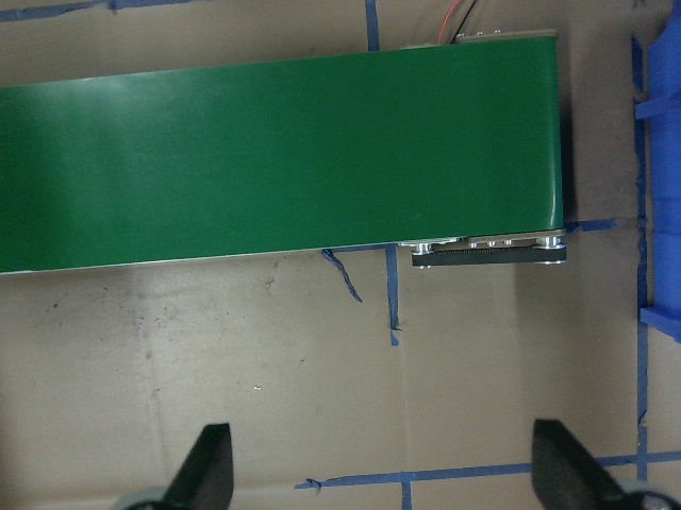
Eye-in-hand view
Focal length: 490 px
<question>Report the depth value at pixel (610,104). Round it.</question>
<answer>18 inches</answer>
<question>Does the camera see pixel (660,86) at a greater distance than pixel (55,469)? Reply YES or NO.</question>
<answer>NO</answer>
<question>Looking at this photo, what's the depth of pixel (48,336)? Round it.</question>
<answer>19 inches</answer>
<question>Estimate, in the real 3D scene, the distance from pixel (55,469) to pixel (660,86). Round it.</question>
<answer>27 inches</answer>
